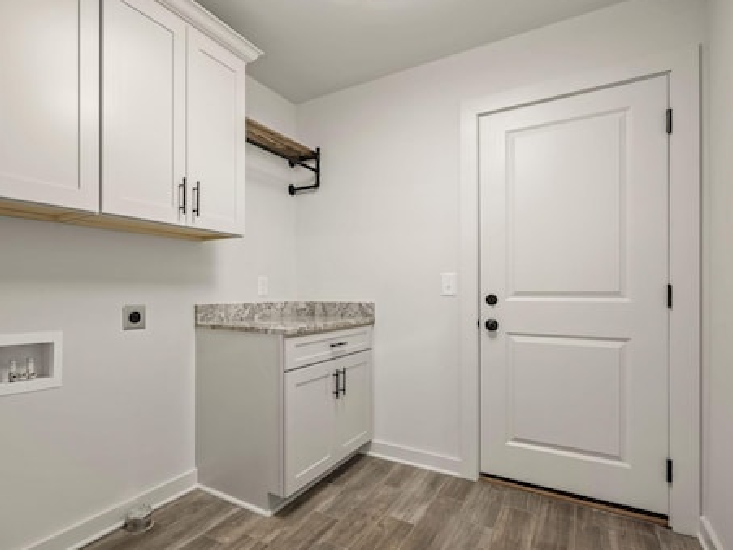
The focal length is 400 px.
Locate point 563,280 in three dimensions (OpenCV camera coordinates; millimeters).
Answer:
(978, 33, 2246)

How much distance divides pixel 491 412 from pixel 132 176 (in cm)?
217

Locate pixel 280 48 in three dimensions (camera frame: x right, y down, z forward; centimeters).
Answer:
(-51, -130, 231)

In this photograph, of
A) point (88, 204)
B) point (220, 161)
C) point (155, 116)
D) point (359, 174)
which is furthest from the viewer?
point (359, 174)

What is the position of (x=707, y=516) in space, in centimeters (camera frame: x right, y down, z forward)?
(140, 102, 190)

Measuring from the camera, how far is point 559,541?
1845 mm

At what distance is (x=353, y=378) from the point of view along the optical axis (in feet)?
7.93

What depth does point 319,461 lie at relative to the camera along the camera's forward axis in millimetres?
2074

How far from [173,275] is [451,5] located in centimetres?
193

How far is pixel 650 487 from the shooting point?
6.78 feet

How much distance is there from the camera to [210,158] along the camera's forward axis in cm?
185

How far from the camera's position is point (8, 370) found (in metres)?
1.35

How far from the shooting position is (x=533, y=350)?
2.30 m

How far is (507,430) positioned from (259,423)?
1370 mm

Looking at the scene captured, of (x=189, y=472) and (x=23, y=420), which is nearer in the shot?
(x=23, y=420)

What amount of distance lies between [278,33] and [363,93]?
76cm

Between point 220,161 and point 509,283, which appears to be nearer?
point 220,161

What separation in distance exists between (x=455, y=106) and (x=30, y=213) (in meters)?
2.24

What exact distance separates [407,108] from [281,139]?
0.81m

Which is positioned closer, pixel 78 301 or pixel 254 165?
pixel 78 301

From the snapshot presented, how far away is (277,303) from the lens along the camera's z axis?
9.06 feet

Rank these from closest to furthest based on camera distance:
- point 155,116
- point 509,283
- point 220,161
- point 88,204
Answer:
1. point 88,204
2. point 155,116
3. point 220,161
4. point 509,283

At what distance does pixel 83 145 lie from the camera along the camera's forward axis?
132 centimetres
